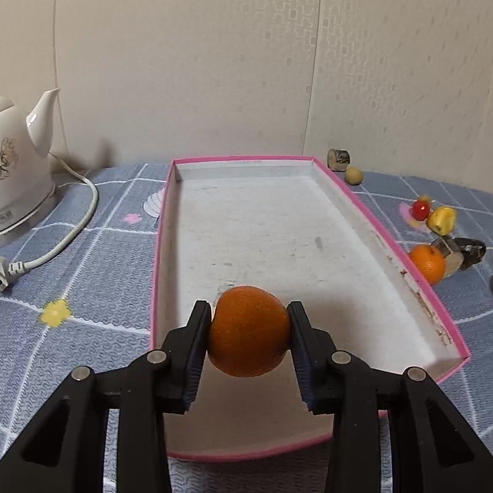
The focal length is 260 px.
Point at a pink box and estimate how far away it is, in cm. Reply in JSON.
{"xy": [291, 241], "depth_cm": 23.4}
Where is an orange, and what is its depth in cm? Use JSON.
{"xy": [248, 332], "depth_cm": 9.3}
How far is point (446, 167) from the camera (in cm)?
38.9
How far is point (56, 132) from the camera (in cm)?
31.6
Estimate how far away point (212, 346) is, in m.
0.10
